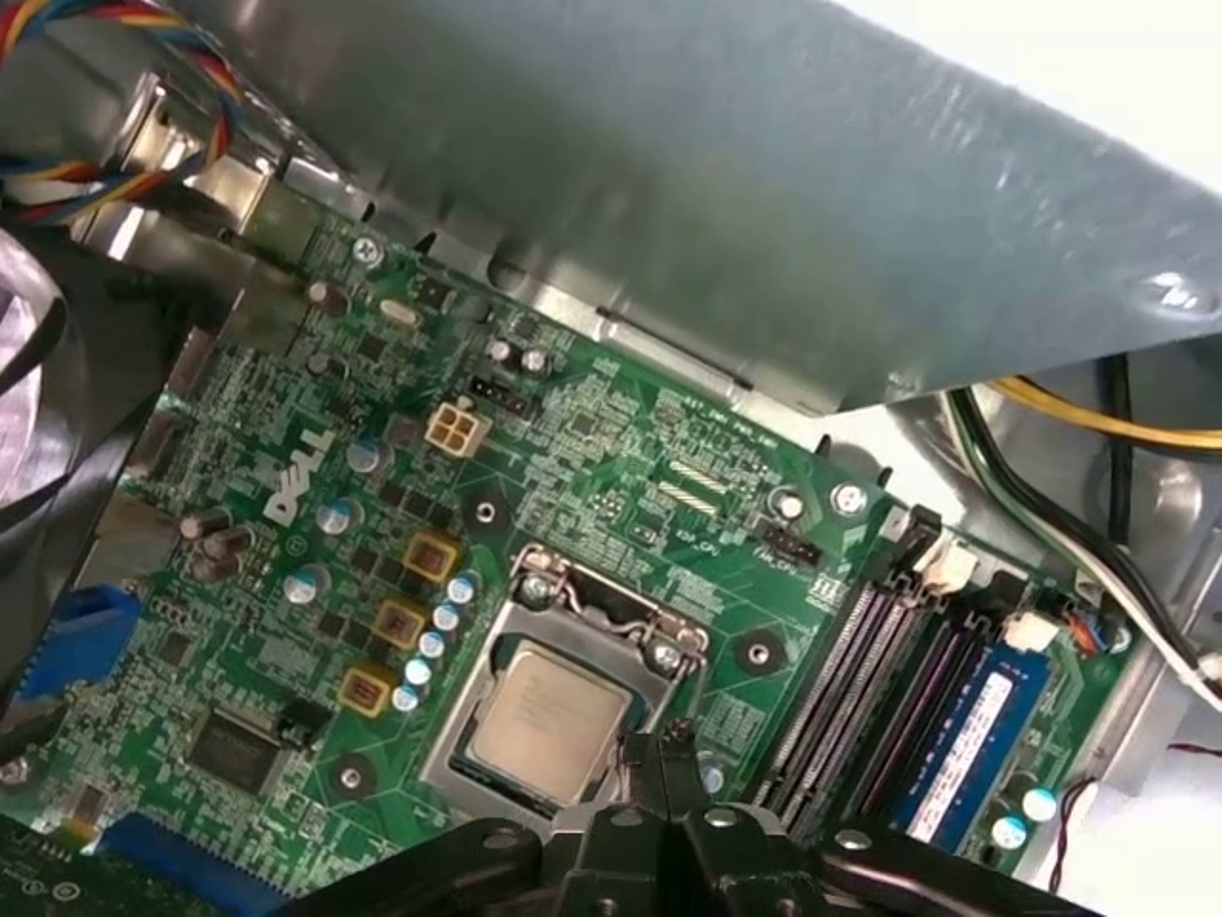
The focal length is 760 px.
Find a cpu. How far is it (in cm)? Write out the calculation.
Pixel: (548, 713)
Edges: (518, 784), (578, 667)
Apparent size = sqrt((578 - 518)^2 + (784 - 667)^2) = 131 px
Actual size ≈ 3.3 cm
Depth = focal length * actual size / apparent size = 760 * 3.3 / 131 = 19.1 cm
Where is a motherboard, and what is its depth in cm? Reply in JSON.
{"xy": [575, 440], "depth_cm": 18.7}
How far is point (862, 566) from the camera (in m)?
0.18
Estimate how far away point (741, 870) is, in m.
0.09
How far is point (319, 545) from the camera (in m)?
0.19
